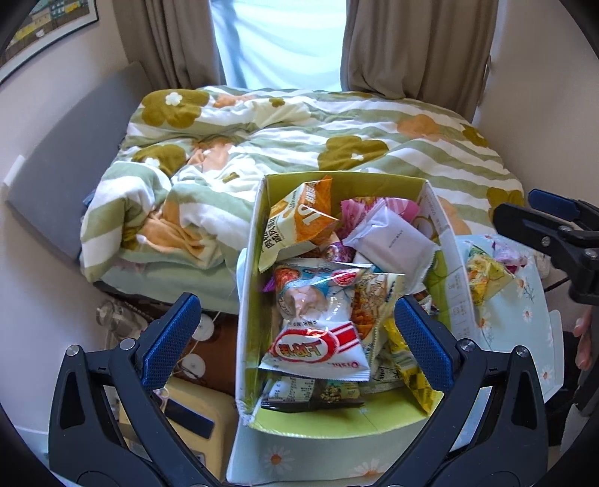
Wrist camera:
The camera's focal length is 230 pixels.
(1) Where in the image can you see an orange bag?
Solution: (303,217)
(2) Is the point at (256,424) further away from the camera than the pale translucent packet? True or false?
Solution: False
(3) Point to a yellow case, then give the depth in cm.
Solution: (202,412), 47.7 centimeters
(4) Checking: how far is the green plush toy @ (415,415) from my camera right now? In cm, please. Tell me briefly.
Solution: I don't see a green plush toy.
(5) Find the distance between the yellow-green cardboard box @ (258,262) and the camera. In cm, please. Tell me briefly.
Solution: I'd estimate 26.1 centimeters.
